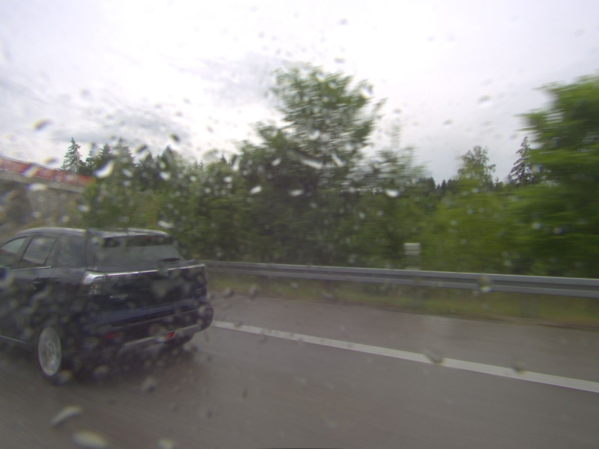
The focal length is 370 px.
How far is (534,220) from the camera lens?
9.27 meters

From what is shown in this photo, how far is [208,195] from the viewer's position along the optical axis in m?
15.4

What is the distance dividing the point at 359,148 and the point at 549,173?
5.42 metres

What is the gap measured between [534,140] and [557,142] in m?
0.62

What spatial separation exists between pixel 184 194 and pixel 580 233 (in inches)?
584

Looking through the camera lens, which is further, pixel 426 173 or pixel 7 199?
pixel 7 199

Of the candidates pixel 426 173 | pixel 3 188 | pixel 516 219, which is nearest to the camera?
pixel 516 219

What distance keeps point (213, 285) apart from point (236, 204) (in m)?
11.8

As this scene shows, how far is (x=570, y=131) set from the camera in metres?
8.54

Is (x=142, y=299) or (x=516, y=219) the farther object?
(x=516, y=219)

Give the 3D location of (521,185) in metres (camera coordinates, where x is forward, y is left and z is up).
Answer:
(9.66, -5.82, 0.99)

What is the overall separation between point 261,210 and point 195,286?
10407 mm

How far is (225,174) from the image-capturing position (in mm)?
15655

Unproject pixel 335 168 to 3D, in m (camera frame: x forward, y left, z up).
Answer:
(13.10, -1.28, 1.90)

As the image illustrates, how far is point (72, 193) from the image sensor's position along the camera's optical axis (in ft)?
118

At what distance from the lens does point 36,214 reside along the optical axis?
1315 inches

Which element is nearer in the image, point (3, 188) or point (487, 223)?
point (487, 223)

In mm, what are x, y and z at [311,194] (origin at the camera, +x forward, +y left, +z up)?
(12556, -406, 989)

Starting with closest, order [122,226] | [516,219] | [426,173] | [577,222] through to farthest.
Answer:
[577,222] < [516,219] < [426,173] < [122,226]

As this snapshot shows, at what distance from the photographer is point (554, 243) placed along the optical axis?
341 inches

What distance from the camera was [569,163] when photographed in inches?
315

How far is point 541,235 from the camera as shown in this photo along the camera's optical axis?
879cm

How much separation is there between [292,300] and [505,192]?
664 centimetres
